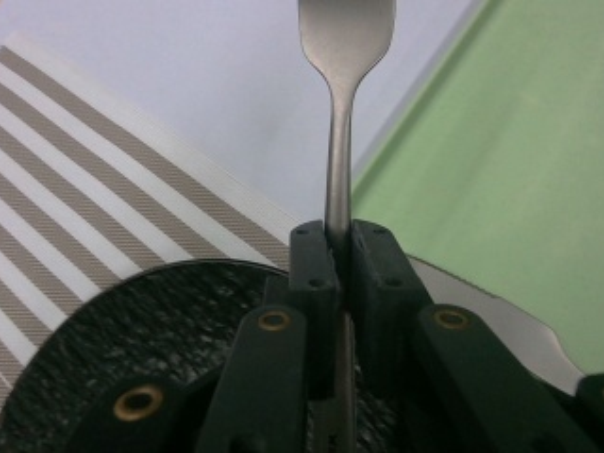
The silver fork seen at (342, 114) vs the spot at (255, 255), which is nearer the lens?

the silver fork seen at (342, 114)

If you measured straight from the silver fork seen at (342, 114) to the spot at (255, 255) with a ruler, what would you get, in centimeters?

approx. 12.8 cm

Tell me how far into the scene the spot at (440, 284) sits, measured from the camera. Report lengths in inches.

approx. 7.6 in

